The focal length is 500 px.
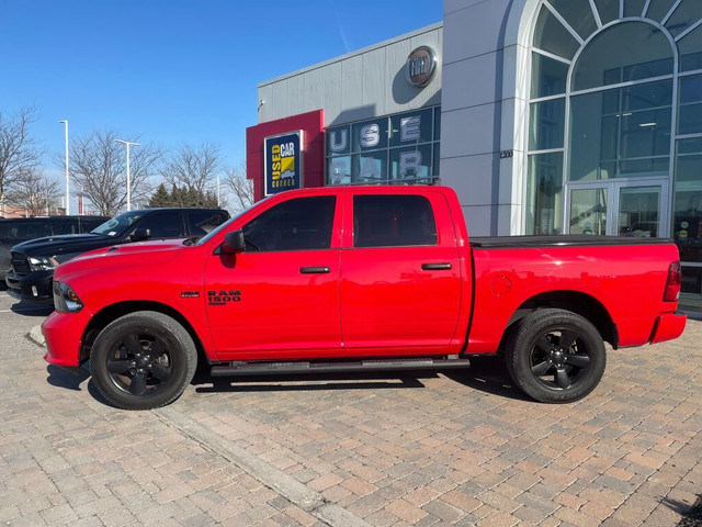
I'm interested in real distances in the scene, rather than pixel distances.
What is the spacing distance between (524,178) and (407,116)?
5947 millimetres

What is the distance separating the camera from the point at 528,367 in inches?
176

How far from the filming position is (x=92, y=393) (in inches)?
190

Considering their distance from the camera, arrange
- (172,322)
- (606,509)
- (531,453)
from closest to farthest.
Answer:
(606,509), (531,453), (172,322)

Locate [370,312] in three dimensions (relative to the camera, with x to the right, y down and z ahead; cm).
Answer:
(17, 42, 436)

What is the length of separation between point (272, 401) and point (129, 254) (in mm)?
1839

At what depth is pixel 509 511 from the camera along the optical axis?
113 inches

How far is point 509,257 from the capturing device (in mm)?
4434

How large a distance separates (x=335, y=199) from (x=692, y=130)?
28.8 ft

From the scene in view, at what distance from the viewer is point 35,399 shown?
4695mm

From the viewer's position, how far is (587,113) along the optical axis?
444 inches

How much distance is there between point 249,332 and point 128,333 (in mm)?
1027

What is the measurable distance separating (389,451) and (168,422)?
1860mm

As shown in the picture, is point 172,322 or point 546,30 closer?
point 172,322

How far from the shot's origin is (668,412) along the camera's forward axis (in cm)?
439

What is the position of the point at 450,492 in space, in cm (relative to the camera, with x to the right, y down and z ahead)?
(61, 140, 307)

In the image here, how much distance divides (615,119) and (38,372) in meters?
11.6

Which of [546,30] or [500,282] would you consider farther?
[546,30]

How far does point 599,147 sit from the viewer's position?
11.3 m

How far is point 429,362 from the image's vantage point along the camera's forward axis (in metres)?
4.43

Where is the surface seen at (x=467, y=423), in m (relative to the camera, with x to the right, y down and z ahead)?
(0.96, 1.31, 4.13)

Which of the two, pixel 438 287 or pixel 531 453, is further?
pixel 438 287

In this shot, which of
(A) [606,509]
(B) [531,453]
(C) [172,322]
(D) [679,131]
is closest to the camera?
(A) [606,509]
